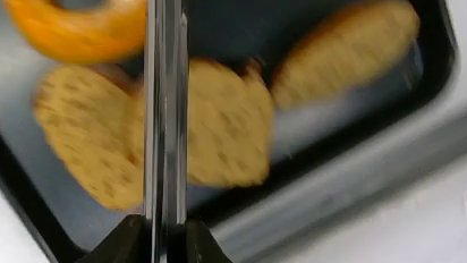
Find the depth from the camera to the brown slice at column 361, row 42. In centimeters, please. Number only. 30.5
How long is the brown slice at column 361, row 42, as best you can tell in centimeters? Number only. 10.9
